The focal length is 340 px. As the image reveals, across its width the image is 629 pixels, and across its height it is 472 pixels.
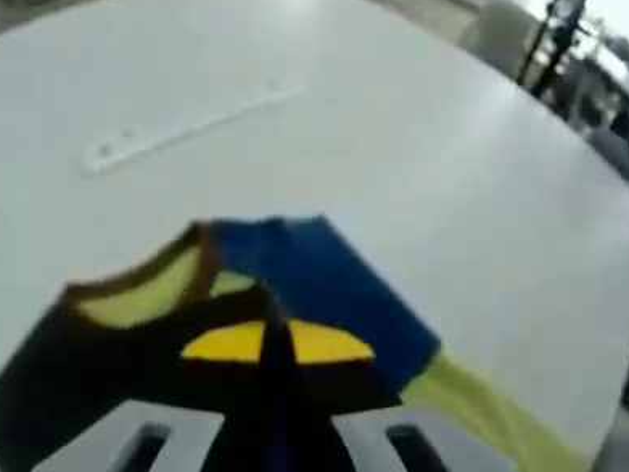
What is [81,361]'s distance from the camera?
191 millimetres

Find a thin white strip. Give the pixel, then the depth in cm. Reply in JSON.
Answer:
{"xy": [187, 126], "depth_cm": 34.8}

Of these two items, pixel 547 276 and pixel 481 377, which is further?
pixel 547 276

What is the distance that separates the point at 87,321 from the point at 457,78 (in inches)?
24.97

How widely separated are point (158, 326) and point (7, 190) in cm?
23.7

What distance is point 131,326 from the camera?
0.218 meters

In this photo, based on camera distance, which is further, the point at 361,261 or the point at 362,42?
the point at 362,42

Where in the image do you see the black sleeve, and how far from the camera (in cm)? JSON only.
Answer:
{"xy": [90, 364], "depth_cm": 19.1}

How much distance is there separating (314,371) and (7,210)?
0.345m

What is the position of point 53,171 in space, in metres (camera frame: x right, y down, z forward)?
(-0.271, -0.057, 0.279)

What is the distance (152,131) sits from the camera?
335 millimetres

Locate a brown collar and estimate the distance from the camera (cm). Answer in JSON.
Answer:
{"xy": [140, 276], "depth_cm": 24.4}

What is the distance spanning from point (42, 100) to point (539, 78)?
1098 mm

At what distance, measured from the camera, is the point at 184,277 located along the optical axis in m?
0.251

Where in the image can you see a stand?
(578,10)

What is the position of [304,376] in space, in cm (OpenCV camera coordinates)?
(-0.2, 3.7, 8.5)

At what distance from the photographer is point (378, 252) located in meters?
0.303

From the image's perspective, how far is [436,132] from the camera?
1.376ft

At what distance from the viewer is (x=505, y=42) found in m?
1.621

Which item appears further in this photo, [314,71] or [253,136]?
[314,71]

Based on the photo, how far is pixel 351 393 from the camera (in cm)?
7.9
